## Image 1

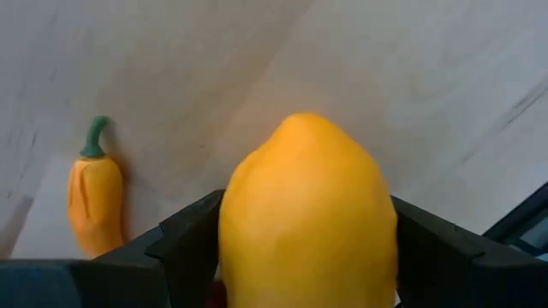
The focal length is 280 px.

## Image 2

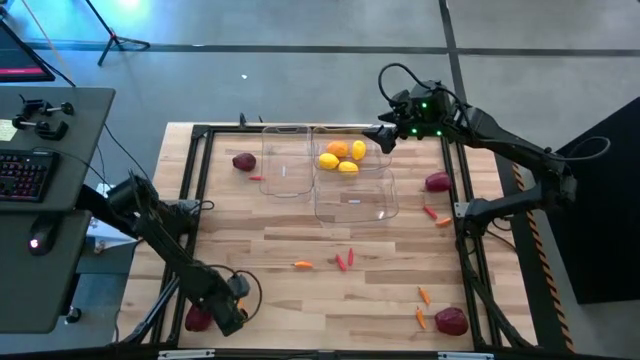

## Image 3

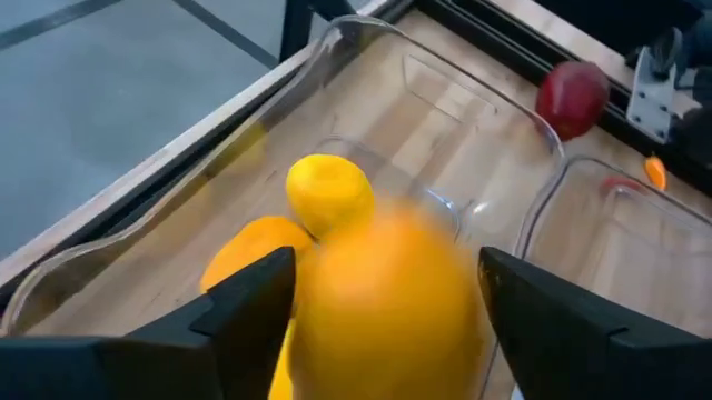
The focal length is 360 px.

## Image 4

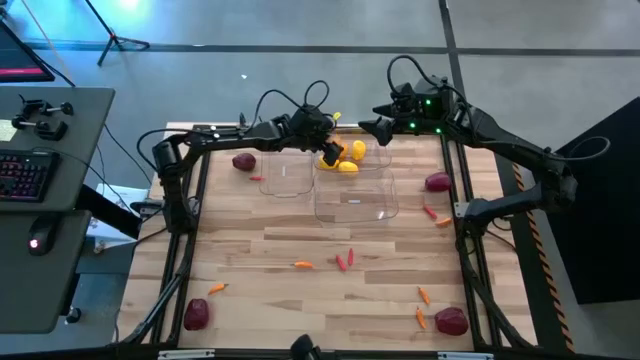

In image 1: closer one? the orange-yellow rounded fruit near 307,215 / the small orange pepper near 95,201 The orange-yellow rounded fruit, I think.
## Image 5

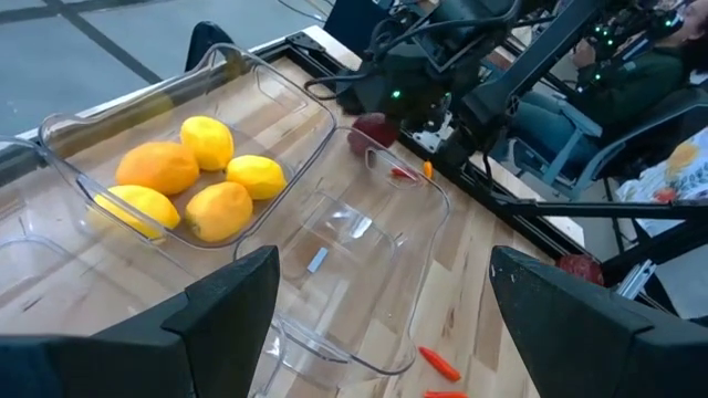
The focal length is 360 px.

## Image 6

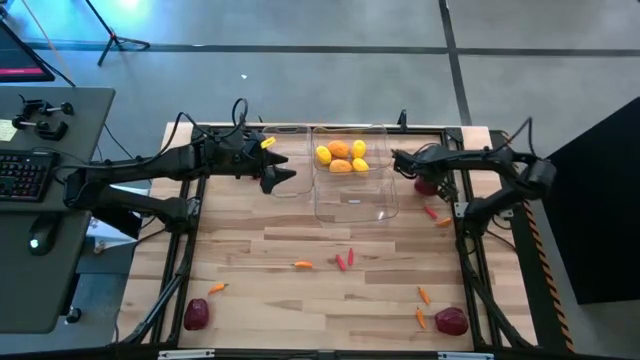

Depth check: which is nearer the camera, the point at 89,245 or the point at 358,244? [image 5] That's the point at 89,245.
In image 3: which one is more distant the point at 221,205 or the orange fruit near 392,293 Farther: the point at 221,205
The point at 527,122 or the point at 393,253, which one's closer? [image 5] That's the point at 393,253.
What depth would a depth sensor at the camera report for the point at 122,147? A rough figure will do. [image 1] That's 87 millimeters.
